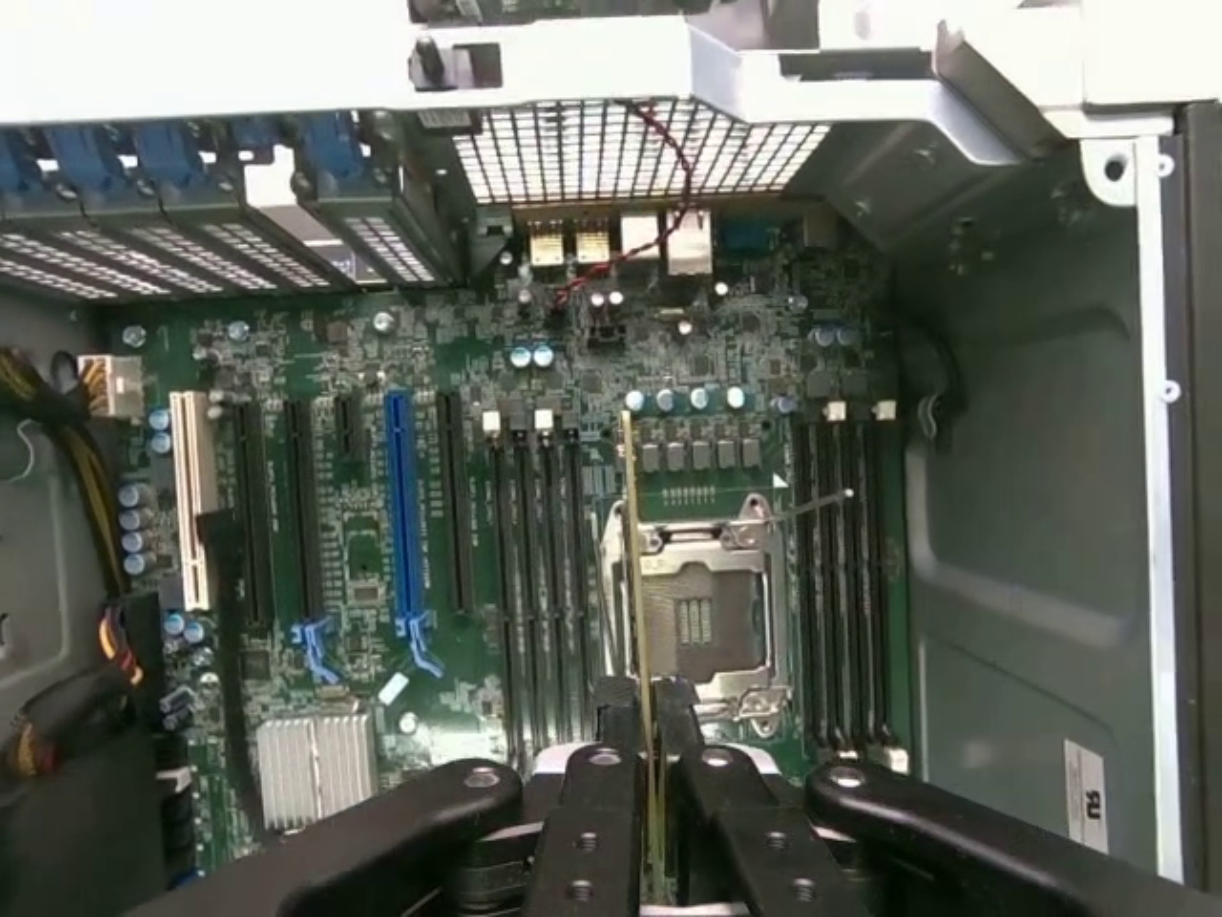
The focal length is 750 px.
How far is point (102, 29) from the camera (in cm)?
15.4
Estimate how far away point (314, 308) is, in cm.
30.5
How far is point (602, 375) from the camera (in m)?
0.31
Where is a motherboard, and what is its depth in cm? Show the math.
Position in the image: (375, 482)
Edges: (157, 590), (900, 472)
Span in the image = √((900 − 157)² + (590 − 472)²) = 752 px
True span ≈ 31.0 cm
Distance from the camera = focal length × true span / span in the image = 750 × 31.0 / 752 = 30.9 cm
